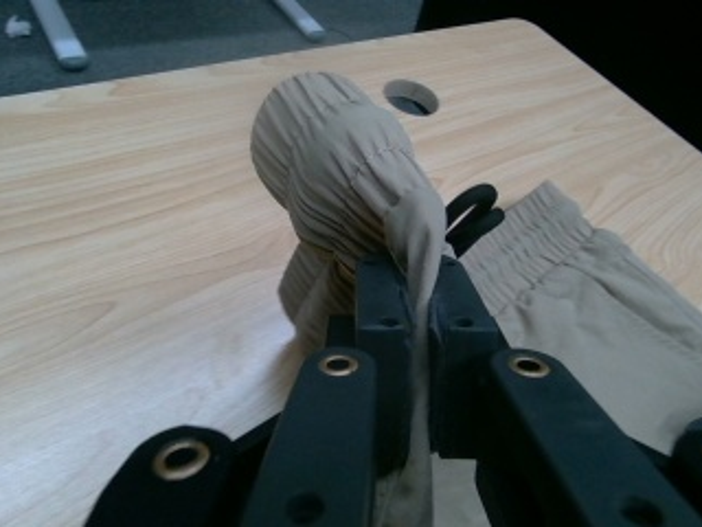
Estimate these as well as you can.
1. Give the range difference of the spot at pixel (472, 93) relative to the spot at pixel (55, 350). A rough figure will do.
21 centimeters.
2. What's the z-distance of the spot at pixel (338, 36) from the camera? A rough figure will do.
168 centimeters.
3. Which is farther out, the spot at pixel (82, 108) or the spot at pixel (586, 148)?
The spot at pixel (586, 148).
4. Find the depth of the spot at pixel (510, 31). A rough figure will do.
53 centimeters.
5. What is the distance between the camera and the spot at pixel (411, 119)? A rough figure will do.
39 centimeters.
